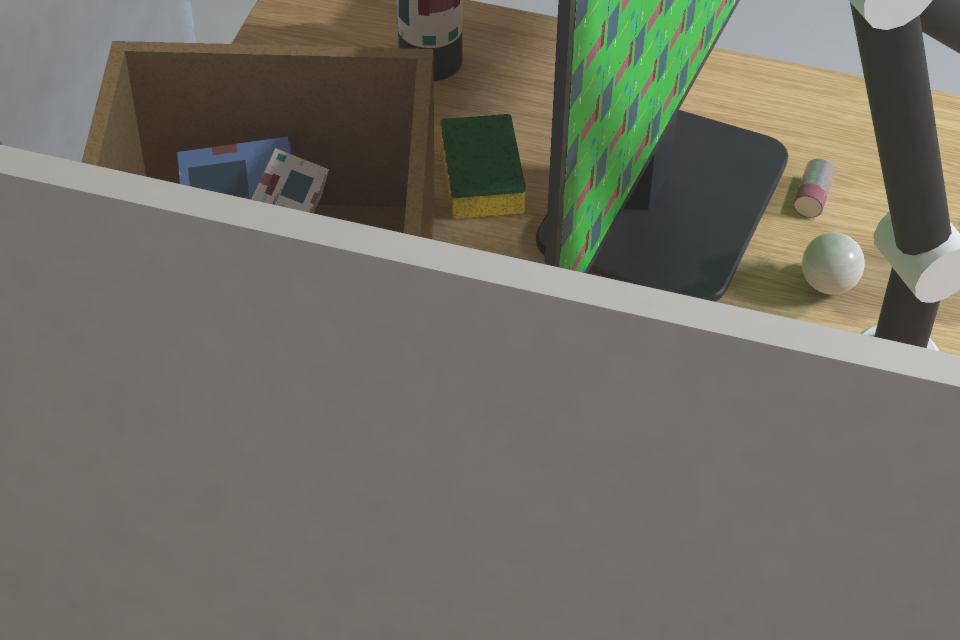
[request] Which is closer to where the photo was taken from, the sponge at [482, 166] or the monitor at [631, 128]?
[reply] the monitor
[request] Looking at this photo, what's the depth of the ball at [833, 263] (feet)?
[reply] about 4.9 ft
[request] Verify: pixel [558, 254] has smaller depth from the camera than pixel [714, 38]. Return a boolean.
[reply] true
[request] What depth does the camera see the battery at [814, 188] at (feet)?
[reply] about 5.2 ft
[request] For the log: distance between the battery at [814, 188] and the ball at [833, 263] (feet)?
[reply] about 0.4 ft
